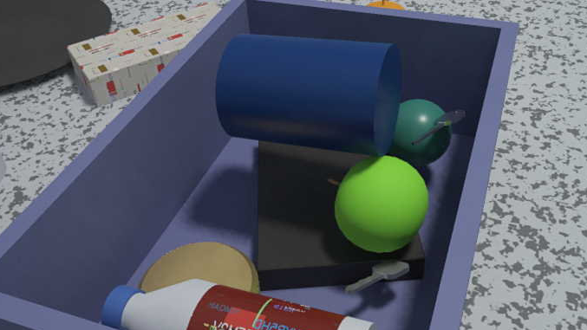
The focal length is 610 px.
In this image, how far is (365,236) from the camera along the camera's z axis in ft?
1.35

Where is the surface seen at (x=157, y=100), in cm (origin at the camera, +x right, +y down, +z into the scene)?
(-10.3, -4.9, 46.3)

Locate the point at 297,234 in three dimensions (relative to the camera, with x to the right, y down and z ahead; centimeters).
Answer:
(0.3, 5.3, 46.6)

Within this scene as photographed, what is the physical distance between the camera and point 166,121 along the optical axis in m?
0.48

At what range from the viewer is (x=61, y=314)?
31.0cm

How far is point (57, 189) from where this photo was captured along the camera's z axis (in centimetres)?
38.3

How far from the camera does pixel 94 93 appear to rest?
0.65m

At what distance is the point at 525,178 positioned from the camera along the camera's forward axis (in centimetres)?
53.7

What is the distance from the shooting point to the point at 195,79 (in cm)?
51.3

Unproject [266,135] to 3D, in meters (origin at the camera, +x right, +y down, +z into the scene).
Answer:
(-0.019, -0.021, 0.432)

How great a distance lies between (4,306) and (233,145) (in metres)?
0.31

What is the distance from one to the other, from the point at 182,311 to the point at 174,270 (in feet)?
0.31

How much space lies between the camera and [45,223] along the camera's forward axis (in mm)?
372

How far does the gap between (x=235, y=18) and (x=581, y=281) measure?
36.5 centimetres

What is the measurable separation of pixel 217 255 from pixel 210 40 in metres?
0.19

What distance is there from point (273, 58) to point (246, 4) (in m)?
0.19

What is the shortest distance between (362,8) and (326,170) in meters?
0.15

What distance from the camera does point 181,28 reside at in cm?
71.5
